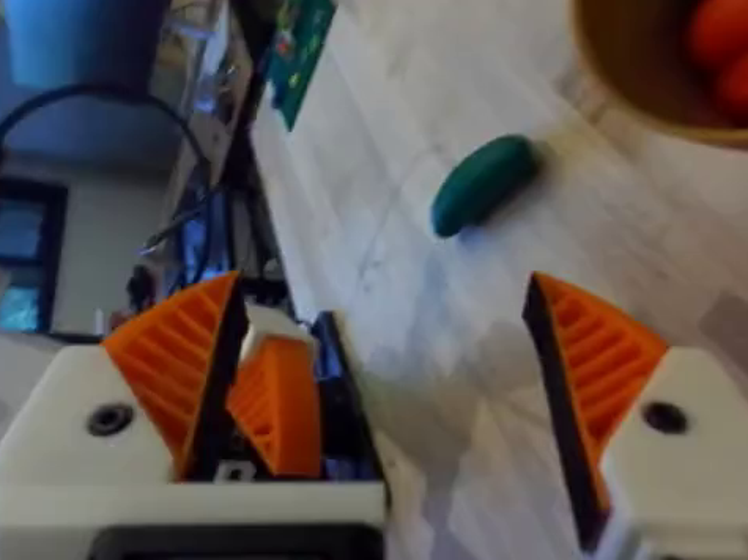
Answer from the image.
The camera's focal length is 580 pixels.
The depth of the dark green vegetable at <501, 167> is 335 mm.
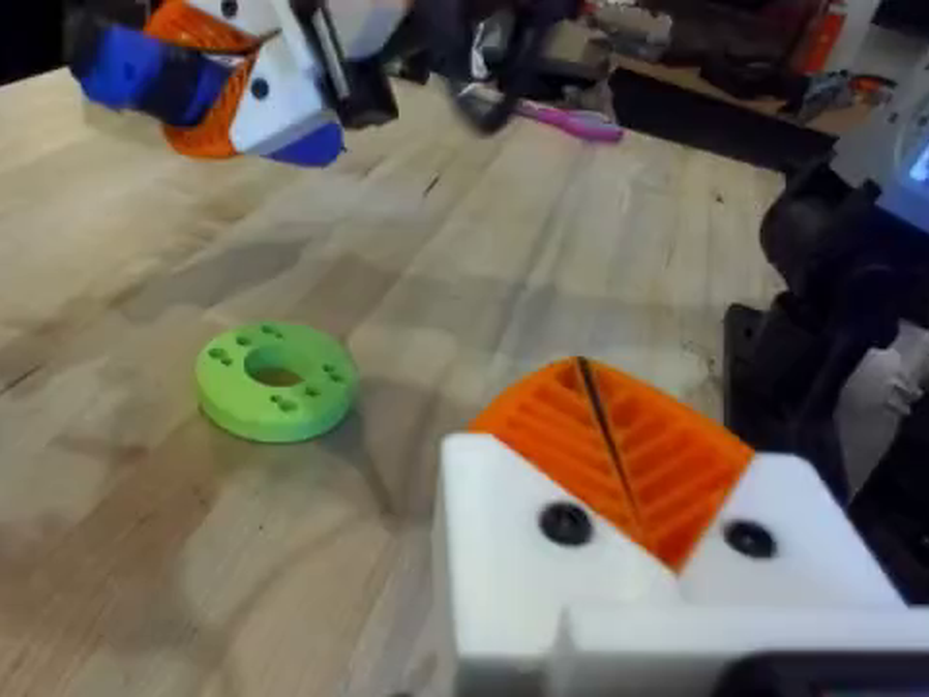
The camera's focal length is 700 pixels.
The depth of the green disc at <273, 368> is 420 mm.
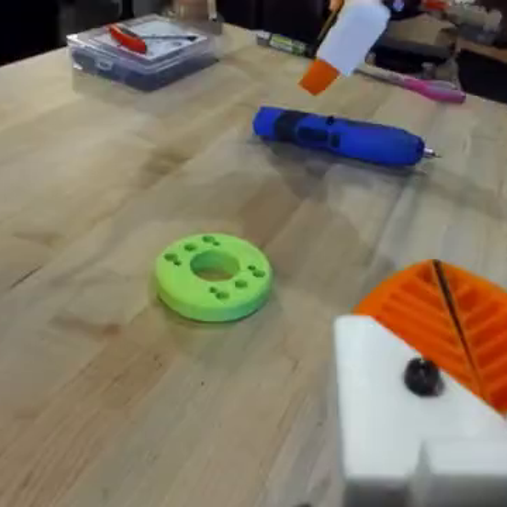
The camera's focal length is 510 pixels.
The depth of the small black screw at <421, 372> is 108 mm.
